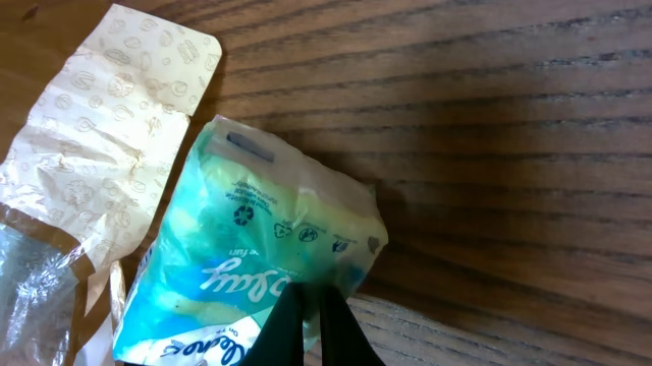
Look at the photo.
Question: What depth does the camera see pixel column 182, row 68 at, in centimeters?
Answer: 10.6 centimeters from the camera.

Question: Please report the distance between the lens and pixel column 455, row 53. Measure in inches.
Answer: I'd estimate 3.3 inches.

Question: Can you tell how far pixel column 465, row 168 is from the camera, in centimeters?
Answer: The camera is 8.6 centimeters from pixel column 465, row 168.

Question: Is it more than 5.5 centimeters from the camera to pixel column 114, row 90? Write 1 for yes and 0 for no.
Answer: 1

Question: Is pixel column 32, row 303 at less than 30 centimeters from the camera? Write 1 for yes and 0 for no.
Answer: 1

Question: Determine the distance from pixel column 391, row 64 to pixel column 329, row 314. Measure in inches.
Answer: Around 2.6 inches, point to point.

